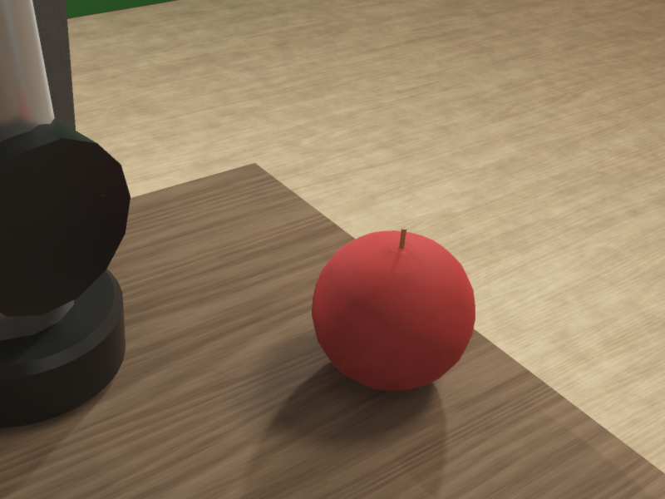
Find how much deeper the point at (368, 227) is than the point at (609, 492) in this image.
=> about 1.725m
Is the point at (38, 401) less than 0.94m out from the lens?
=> yep
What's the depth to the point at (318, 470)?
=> about 0.429m
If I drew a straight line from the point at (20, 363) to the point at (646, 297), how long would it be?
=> about 1.764m
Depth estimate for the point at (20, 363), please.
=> about 0.420m
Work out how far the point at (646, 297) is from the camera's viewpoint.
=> about 2.009m
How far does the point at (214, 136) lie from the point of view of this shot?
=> about 2.457m
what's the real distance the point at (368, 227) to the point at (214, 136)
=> about 0.531m
